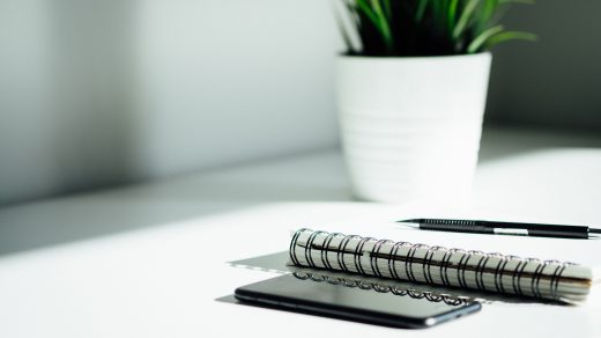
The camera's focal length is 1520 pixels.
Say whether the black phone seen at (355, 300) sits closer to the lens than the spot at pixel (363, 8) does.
Yep.
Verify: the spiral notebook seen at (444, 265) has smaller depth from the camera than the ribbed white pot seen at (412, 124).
Yep.
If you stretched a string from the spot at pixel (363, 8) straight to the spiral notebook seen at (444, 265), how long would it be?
roughly 337 mm
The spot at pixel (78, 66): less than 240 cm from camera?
Yep.
